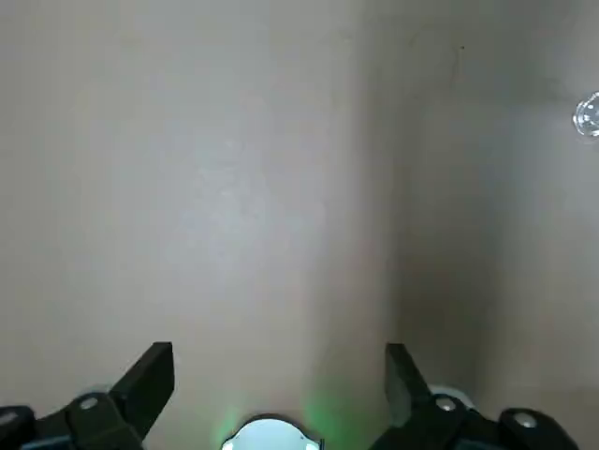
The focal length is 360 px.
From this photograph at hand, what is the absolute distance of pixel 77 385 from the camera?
0.689 m

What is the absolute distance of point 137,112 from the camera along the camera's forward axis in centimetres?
52.6

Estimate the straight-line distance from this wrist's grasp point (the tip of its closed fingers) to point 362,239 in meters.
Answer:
0.438

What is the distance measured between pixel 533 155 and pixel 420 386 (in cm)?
54.6

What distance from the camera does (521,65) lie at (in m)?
0.492

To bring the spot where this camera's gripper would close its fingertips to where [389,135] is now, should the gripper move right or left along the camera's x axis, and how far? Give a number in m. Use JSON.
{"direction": "right", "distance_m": 0.137}

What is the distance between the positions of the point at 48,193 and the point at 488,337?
2.526 feet

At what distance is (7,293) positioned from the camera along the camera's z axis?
62.9 cm

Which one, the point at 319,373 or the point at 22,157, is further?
the point at 319,373

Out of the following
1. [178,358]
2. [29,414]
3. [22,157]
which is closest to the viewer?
[29,414]

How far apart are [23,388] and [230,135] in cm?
63.9

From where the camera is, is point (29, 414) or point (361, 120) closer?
point (29, 414)

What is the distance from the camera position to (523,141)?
52.5cm

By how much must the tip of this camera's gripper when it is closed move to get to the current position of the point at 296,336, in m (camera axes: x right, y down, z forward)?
(0.000, 0.136, 0.484)

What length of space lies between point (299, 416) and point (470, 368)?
33.2 centimetres

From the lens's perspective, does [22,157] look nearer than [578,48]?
No

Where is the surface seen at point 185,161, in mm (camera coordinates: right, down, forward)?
(-174, -103, 547)

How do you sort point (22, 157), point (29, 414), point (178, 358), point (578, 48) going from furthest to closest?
point (178, 358) > point (22, 157) > point (578, 48) > point (29, 414)

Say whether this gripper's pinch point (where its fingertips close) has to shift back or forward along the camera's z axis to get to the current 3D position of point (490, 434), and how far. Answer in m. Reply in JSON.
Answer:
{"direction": "back", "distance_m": 0.064}

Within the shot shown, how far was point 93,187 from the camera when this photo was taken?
563 mm

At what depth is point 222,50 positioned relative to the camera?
49.6cm

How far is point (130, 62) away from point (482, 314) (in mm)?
676

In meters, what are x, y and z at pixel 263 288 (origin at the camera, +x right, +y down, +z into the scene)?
(-0.063, 0.097, 0.612)

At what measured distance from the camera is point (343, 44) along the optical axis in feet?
1.608

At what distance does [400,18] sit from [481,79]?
0.140 metres

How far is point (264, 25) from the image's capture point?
48.6cm

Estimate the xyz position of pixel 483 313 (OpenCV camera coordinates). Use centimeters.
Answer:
(31.1, 14.2, 61.6)
